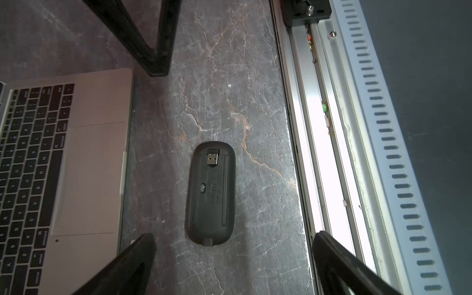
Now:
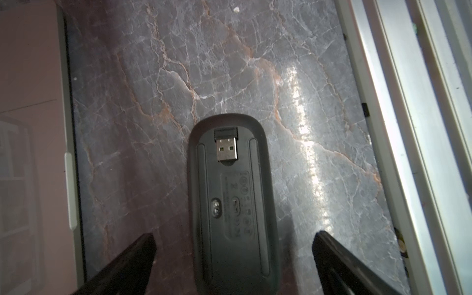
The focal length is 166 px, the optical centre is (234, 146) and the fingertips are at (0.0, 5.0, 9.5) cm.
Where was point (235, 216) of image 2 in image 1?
[212, 193]
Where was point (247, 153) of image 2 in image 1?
[223, 162]
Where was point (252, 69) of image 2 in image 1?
[234, 118]
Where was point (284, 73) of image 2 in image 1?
[251, 123]
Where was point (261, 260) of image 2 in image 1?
[222, 217]
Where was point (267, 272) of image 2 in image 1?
[224, 223]
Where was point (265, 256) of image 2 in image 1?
[224, 215]
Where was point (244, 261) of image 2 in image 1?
[213, 217]
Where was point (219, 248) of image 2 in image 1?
[201, 208]
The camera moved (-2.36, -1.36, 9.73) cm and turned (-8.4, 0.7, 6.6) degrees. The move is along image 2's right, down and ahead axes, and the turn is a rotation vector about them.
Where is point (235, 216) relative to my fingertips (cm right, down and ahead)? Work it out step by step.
Same point in image 1: (212, 193)
Lens distortion: small
Corrected for the turn = (212, 193) rotated by (8.4, -0.7, -6.6) degrees = (215, 170)
Disparity in y = 170 - 216 = -46 px
Pixels from centre = 170 - 146 = 24 px
Depth = (focal length · move down - pixels from centre · move ahead) / disparity = (166 · (-1.36) - 24 · 9.73) / (-46) = (-225.76 - 233.52) / (-46) = -459.28 / (-46) = 10.0 cm
Right of the camera ≈ 0.1 cm
Down from the camera ≈ 3.9 cm
From the fingertips = (right, down, depth) - fingertips = (0.1, 3.9, 10.0) - (0.0, 5.0, 9.5) = (0.1, -1.1, 0.5) cm
Between the fingers? maybe
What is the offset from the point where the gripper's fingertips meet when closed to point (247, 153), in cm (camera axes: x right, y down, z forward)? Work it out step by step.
Same point in image 1: (223, 162)
Lens distortion: small
Corrected for the turn = (223, 162) rotated by (8.4, -0.7, -6.6) degrees = (222, 139)
Disparity in x = 222 - 247 = -25 px
Pixels from centre = 222 - 234 = -12 px
Depth = (focal length · move right - pixels from centre · move ahead) / disparity = (166 · (-2.36) - (-12) · 9.73) / (-25) = (-391.76 - (-116.76)) / (-25) = -275 / (-25) = 11.0 cm
Right of the camera = (x - centre x) · depth / focal length = (247 - 234) · 11.0 / 166 = 0.9 cm
Down from the camera = (y - centre y) · depth / focal length = (153 - 146) · 11.0 / 166 = 0.5 cm
From the fingertips = (right, down, depth) - fingertips = (0.9, 0.5, 11.0) - (0.0, 5.0, 9.5) = (0.9, -4.5, 1.5) cm
Between the fingers? no
